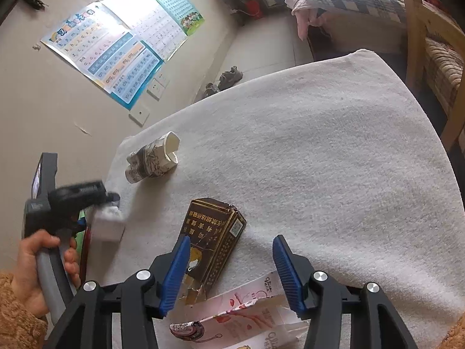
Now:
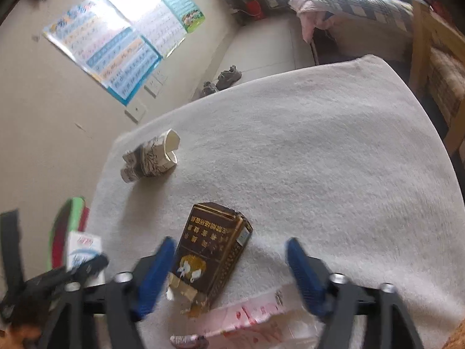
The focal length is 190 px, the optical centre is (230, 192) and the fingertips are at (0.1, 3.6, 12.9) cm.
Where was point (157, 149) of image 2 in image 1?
[157, 150]
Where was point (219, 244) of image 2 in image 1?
[214, 235]
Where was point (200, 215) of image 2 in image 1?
[197, 209]
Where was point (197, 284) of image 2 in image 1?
[194, 273]
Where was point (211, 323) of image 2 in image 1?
[208, 310]
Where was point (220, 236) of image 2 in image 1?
[215, 228]
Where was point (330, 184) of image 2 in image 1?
[319, 177]
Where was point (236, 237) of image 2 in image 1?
[229, 228]
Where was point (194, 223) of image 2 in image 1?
[191, 217]
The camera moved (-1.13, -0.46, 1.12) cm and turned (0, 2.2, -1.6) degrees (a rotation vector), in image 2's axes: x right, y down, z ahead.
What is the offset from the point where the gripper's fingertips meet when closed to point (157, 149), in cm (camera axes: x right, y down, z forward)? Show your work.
Same point in image 1: (157, 150)
Lens distortion: small
With the camera's turn undone = (157, 150) rotated by (0, -2.2, 1.6) degrees = (150, 147)
Disparity in x = 150 - 157 = -7 px, too small to triangulate
Estimated depth: about 19.5 cm
Right of the camera: about -8.2 cm
Down from the camera: about -4.8 cm
Offset = (right, down, depth) - fingertips = (-8.2, -4.8, 19.5) - (0.1, 3.6, 12.9) = (-8.3, -8.4, 6.6) cm
Is that point where the fingertips would close? no
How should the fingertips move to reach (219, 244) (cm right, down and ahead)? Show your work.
Same point in image 1: (214, 235)
Lens distortion: small
With the camera's turn undone = (214, 235) rotated by (0, -2.2, 1.6) degrees = (205, 235)
Disparity in x = 205 - 219 = -14 px
Pixels from centre = 205 - 230 = -25 px
Depth = (focal length * move right - pixels from centre * move ahead) / disparity = (190 * (-1.13) - (-25) * 1.12) / (-14) = (-214.7 - (-28)) / (-14) = -186.7 / (-14) = 13.3 cm
Right of the camera: about -0.9 cm
Down from the camera: about 3.8 cm
Offset = (right, down, depth) - fingertips = (-0.9, 3.8, 13.3) - (0.1, 3.6, 12.9) = (-1.0, 0.2, 0.4) cm
Is that point where the fingertips would close? yes
